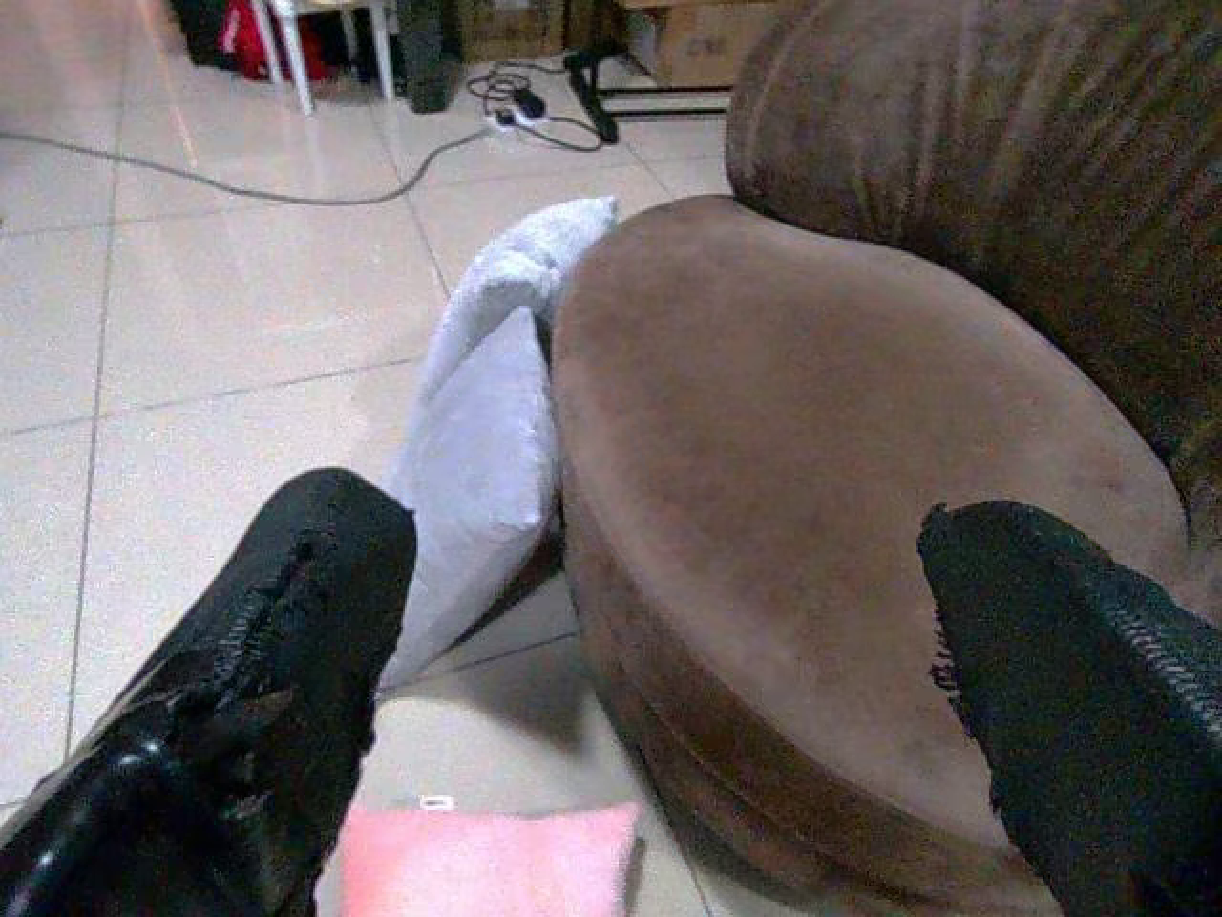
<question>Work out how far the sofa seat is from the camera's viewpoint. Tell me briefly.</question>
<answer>Around 0.580 metres.</answer>
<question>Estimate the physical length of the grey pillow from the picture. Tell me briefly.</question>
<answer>around 0.323 metres</answer>
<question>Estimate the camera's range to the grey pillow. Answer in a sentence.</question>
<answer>It's 0.706 metres away.</answer>
